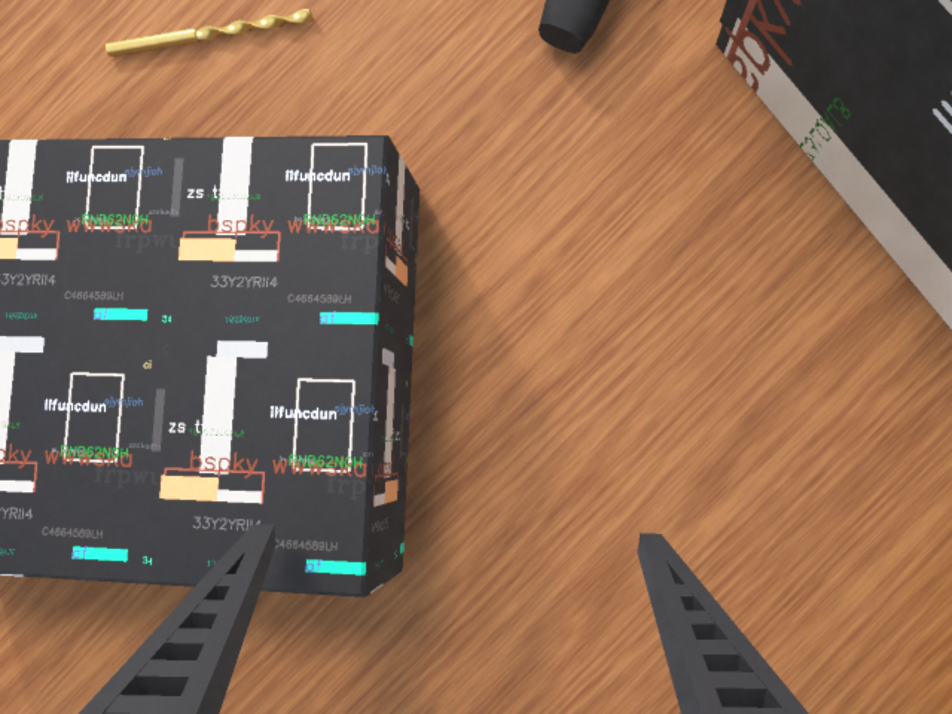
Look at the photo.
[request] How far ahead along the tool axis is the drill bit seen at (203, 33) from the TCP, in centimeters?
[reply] Depth-wise, along the approach, the drill bit seen at (203, 33) lies in front of the fingers by 10.7 cm.
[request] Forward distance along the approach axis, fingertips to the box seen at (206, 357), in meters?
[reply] Only counting the approach direction, the box seen at (206, 357) is forward of the fingertip plane by 0.028 m.
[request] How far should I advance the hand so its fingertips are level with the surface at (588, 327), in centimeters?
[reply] The fingertips would come level with the surface at (588, 327) after a forward move of 5.6 cm.
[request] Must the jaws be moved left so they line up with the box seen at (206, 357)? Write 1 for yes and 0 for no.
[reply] 1
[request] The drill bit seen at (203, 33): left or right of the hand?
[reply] With the gripper as reference, the drill bit seen at (203, 33) sits to the left.
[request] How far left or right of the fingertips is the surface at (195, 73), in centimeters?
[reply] The left/right gap between the gripper fingers and the surface at (195, 73) measures 7.2 cm left.
